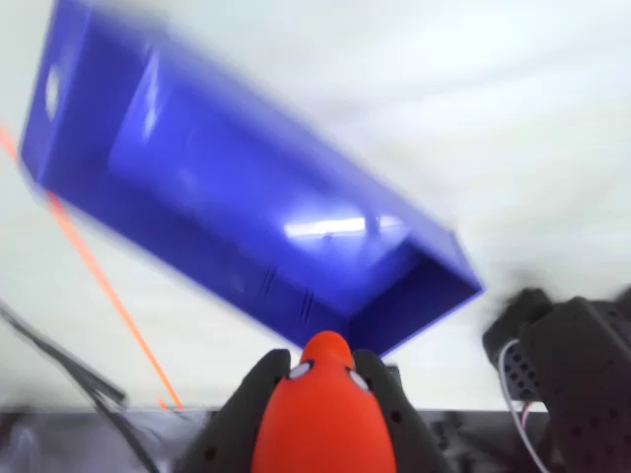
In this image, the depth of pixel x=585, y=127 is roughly 20 centimeters.
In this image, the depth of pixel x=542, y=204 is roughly 22 centimeters.
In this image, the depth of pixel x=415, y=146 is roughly 22 centimeters.
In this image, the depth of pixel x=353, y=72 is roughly 21 centimeters.
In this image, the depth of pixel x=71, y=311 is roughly 34 centimeters.
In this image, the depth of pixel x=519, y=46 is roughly 19 centimeters.
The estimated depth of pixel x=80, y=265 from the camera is 32 centimeters.
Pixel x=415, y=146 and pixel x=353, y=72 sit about 6 centimeters from each other.
